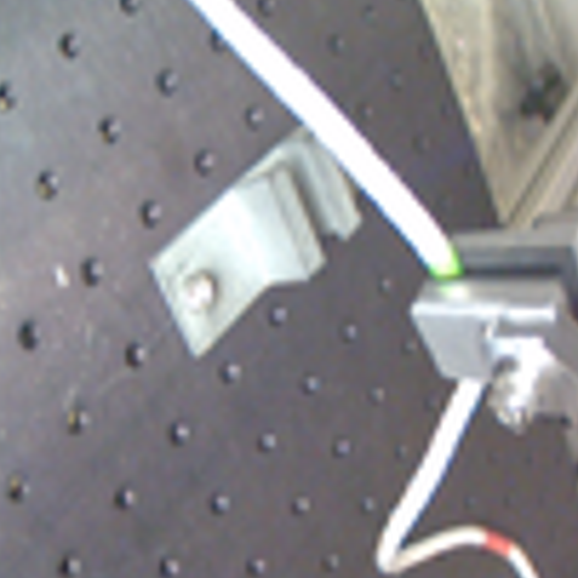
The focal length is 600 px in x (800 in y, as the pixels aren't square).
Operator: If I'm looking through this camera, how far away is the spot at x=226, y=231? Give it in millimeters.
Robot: 208
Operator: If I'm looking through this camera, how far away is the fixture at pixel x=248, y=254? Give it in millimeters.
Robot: 213
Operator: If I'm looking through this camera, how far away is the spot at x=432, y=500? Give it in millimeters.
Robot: 265
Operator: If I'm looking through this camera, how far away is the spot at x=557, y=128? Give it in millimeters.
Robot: 413
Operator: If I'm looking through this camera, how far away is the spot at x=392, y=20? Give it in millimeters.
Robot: 261
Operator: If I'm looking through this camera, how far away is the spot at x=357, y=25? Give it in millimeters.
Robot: 249
